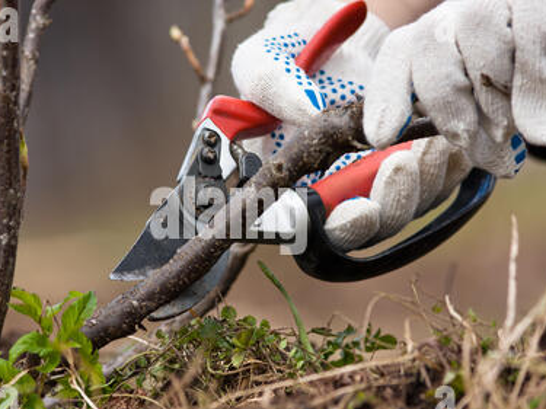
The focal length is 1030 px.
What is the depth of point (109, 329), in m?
0.550
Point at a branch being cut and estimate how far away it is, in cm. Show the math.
Pixel: (214, 239)
Endpoints: (92, 341), (360, 108)
Size in pixels = √((360 − 92)² + (341 − 108)²) = 355 px
Physical size ≈ 18.4 cm
Distance from the camera = focal length × physical size / size in pixels = 1030 × 18.4 / 355 = 53.4 cm
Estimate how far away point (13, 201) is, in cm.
50.9
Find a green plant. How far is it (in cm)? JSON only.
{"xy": [41, 367], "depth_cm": 50.4}
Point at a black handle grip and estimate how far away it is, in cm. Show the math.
Pixel: (398, 253)
Endpoints: (302, 268), (494, 187)
Size in pixels = √((494 − 302)² + (268 − 187)²) = 208 px
Physical size ≈ 12.5 cm
Distance from the camera = focal length × physical size / size in pixels = 1030 × 12.5 / 208 = 61.9 cm
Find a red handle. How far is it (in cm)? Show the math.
Pixel: (354, 178)
Endpoints: (322, 200), (411, 141)
Size in pixels = √((411 − 322)² + (200 − 141)²) = 107 px
Physical size ≈ 6.3 cm
Distance from the camera = focal length × physical size / size in pixels = 1030 × 6.3 / 107 = 60.6 cm
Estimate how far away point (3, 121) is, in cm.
48.9
